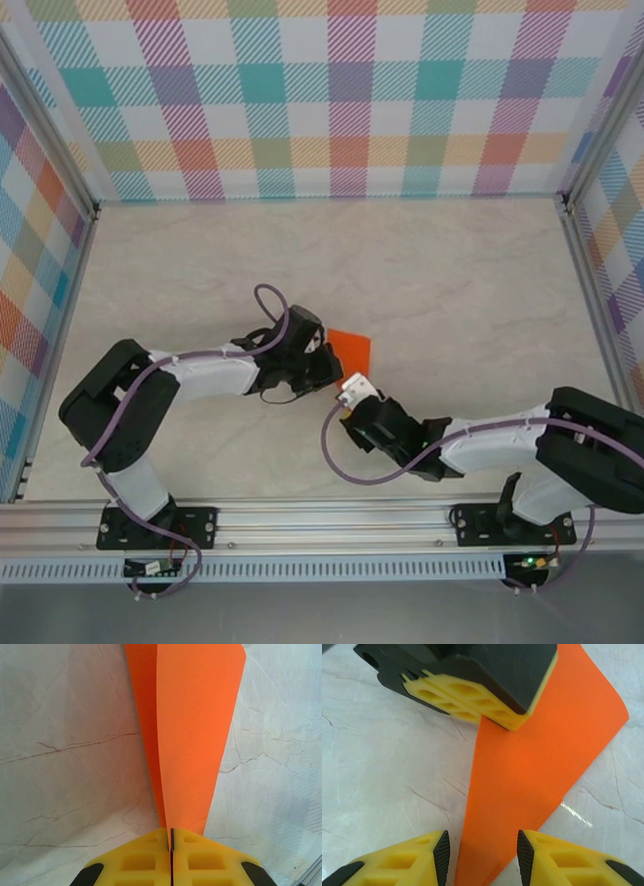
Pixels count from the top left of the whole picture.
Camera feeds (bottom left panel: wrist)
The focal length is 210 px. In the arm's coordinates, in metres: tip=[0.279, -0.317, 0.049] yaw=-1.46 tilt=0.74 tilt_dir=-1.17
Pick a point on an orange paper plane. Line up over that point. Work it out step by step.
Orange paper plane: at (189, 721)
Going straight down, the gripper lands at: (134, 814)
Offset right in the picture ≈ 0.039 m
Offset up in the picture ≈ 0.048 m
Picture right, in the arm's axes = (cos(yaw), sin(yaw)) = (cos(-1.46), sin(-1.46)) = (0.111, -0.994)
Picture up, in the arm's axes = (-sin(yaw), cos(yaw)) = (0.994, 0.111)
Move = offset right × picture right + offset up × picture up = 0.039 × (0.111, -0.994) + 0.048 × (0.994, 0.111) = (0.052, -0.033) m
New position = tip + move = (0.279, -0.317) + (0.052, -0.033) = (0.331, -0.350) m
Length of the move = √(0.052² + (-0.033)²) = 0.062 m
Already lined up (within 0.02 m)? 0.062 ≥ 0.02, so no
